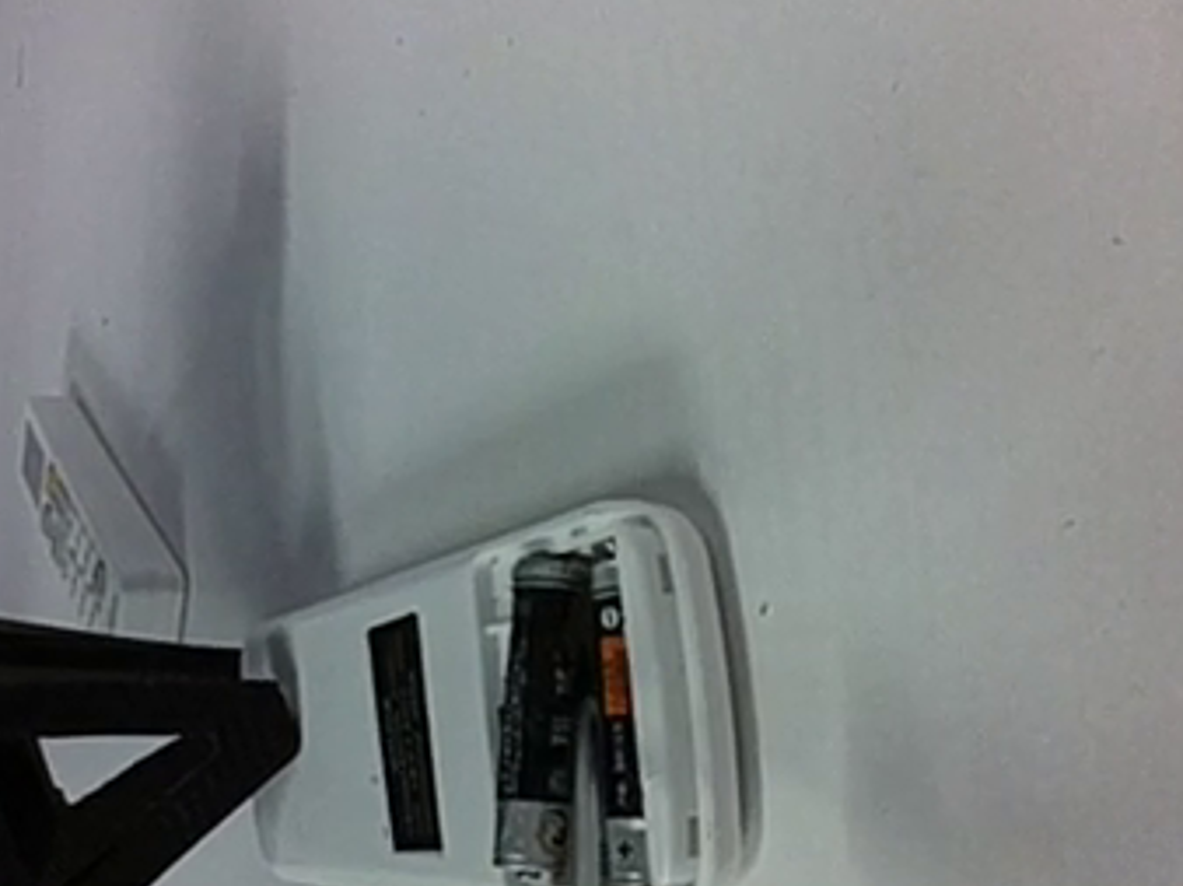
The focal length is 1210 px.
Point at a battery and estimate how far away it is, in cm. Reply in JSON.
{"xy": [544, 691], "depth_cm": 15.7}
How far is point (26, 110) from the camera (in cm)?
52.2
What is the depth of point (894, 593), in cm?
13.4
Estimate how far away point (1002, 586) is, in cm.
12.2
